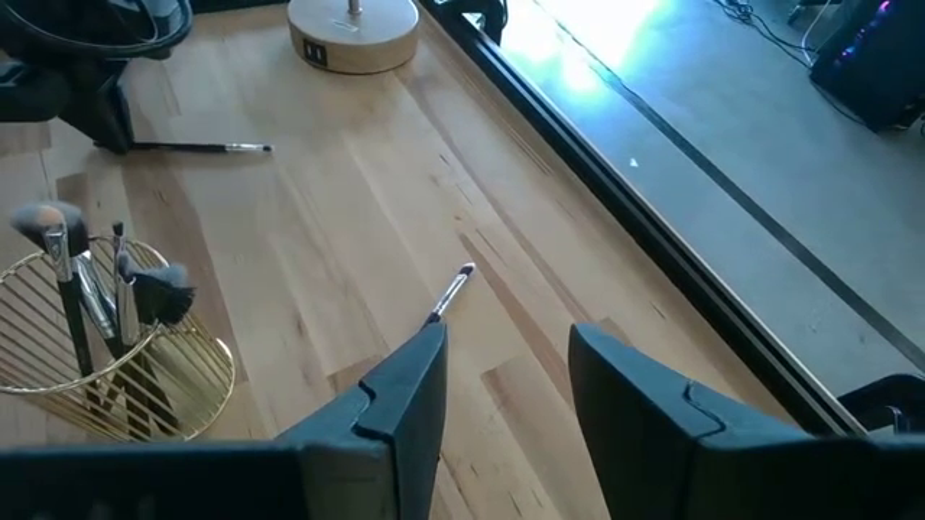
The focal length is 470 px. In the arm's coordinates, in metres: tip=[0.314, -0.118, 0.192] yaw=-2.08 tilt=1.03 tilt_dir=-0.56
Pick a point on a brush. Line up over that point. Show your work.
Brush: pixel (467, 269)
Where the gripper would land: (459, 514)
Error right in the picture ≈ 0.003 m
Error up in the picture ≈ 0.169 m
Picture right, in the arm's axes = (cos(yaw), sin(yaw)) = (cos(-2.08), sin(-2.08)) = (-0.487, -0.873)
Picture up, in the arm's axes = (-sin(yaw), cos(yaw)) = (0.873, -0.487)
Move = error right × picture right + error up × picture up = 0.003 × (-0.487, -0.873) + 0.169 × (0.873, -0.487) = (0.146, -0.085) m
Goal = tip + move = (0.314, -0.118) + (0.146, -0.085) = (0.460, -0.203) m
Length of the move = √(0.146² + (-0.085)²) = 0.169 m
Lined up to begin with (within 0.02 m)? 0.169 ≥ 0.02, so no
